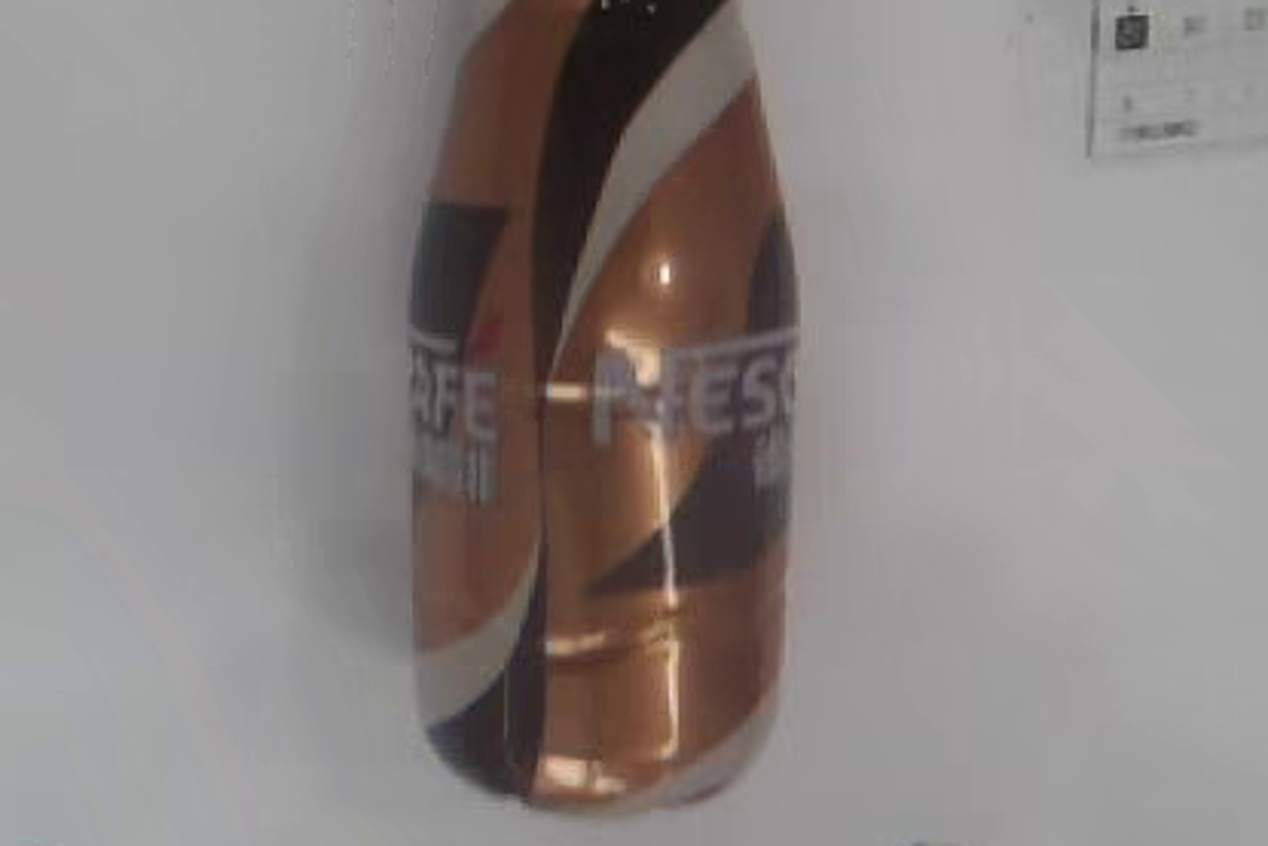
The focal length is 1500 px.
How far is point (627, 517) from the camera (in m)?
0.20
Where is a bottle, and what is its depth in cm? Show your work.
Location: (600, 319)
Edges: (410, 348), (792, 348)
Size in the image = 792 - 410 = 382 px
Real size ≈ 5.4 cm
Depth = focal length × real size / size in the image = 1500 × 5.4 / 382 = 21.2 cm
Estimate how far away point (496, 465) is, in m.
0.21
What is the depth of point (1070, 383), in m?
0.26
